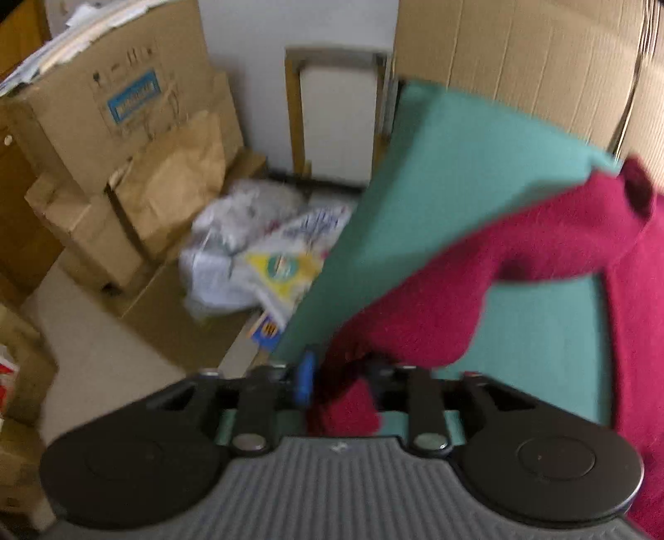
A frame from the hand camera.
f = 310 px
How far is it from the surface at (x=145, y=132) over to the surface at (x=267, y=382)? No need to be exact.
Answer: The distance is about 54 cm.
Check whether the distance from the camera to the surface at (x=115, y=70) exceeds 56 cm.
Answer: no
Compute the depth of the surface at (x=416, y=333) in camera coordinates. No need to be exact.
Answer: Depth: 16 cm.
